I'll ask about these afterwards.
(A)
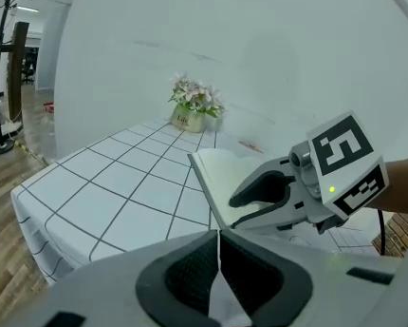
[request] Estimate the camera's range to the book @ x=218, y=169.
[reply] ~337 mm
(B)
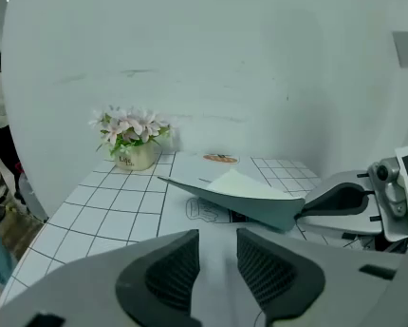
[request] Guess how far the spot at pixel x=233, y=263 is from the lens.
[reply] ~210 mm
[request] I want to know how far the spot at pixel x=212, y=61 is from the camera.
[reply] ~423 mm
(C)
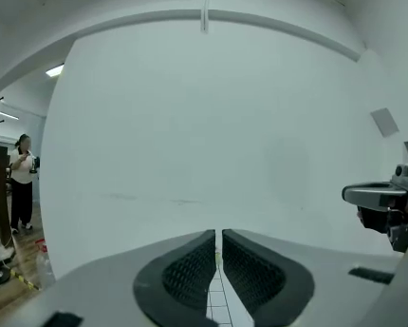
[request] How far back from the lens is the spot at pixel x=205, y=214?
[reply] ~622 mm
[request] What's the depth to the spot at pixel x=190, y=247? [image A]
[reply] ~81 mm
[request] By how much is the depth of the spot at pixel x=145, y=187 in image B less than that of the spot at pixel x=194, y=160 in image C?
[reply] 281 mm
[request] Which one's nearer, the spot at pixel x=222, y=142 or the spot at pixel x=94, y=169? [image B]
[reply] The spot at pixel x=94, y=169
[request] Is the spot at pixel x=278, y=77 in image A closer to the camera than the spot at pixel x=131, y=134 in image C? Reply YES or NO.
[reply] YES
